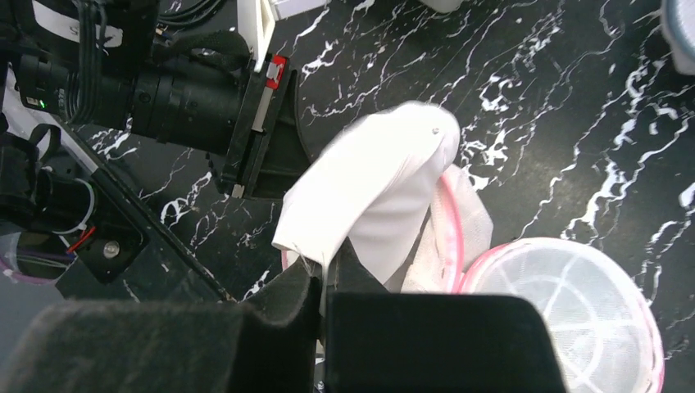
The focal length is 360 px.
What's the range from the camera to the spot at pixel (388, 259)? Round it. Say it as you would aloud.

seventeen centimetres

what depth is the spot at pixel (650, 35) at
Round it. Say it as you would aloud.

thirty-four centimetres

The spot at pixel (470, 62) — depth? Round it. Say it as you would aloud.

thirty-seven centimetres

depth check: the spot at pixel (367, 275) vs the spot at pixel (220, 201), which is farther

the spot at pixel (220, 201)

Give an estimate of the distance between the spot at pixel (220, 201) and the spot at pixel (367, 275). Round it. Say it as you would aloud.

thirty-two centimetres

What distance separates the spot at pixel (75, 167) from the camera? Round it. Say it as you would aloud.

forty-three centimetres

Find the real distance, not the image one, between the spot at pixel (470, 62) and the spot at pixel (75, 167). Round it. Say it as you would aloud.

forty-eight centimetres

